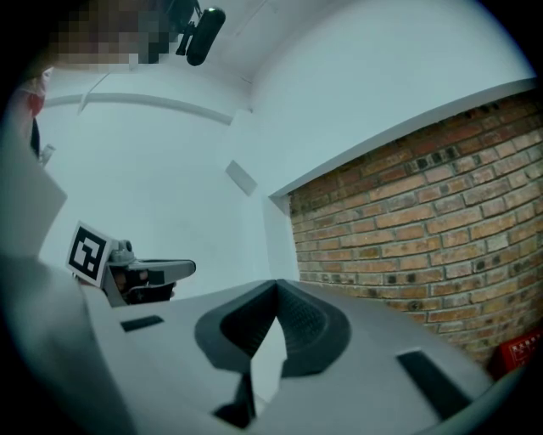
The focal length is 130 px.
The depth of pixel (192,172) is 656 millimeters.
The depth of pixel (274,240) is 733 millimeters.
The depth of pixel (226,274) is 641 millimeters.
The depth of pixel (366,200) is 480 millimeters.
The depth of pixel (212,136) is 791 millimeters.
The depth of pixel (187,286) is 505 millimeters.
